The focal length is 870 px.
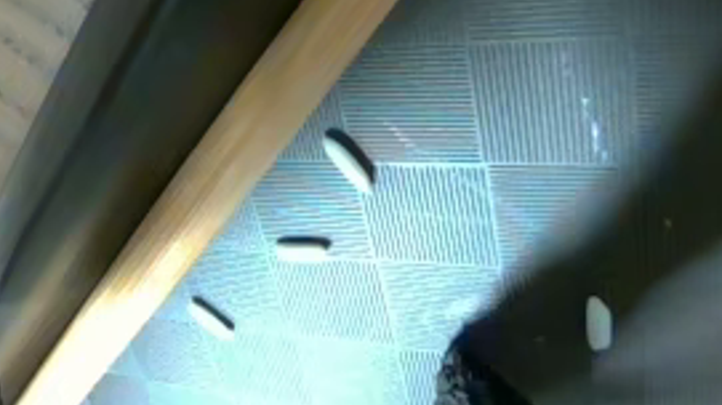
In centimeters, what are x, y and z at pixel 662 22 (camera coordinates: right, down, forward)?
(2.3, -1.4, 7.2)

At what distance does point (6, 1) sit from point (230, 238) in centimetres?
3.7

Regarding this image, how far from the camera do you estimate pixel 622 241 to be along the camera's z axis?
86 mm

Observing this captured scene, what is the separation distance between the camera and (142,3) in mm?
81

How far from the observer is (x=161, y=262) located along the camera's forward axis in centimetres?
9.8

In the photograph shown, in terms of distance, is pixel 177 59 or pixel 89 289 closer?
pixel 177 59

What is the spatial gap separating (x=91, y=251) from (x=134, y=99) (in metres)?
0.02

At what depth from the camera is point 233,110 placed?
85mm

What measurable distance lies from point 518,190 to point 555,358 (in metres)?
0.02

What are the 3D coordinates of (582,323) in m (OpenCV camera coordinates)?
(0.022, 0.012, 0.093)

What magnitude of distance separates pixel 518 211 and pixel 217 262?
0.04 meters

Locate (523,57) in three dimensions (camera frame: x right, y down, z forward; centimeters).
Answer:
(1.4, -1.3, 7.7)

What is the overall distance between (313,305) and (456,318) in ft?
0.05

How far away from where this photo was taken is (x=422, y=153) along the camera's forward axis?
8.6 centimetres

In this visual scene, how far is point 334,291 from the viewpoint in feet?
0.33

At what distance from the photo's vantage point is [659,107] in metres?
0.08

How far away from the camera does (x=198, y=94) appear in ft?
0.28

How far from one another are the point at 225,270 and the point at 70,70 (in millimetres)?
30

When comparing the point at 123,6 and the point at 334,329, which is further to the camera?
the point at 334,329

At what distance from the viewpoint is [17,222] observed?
0.351 ft
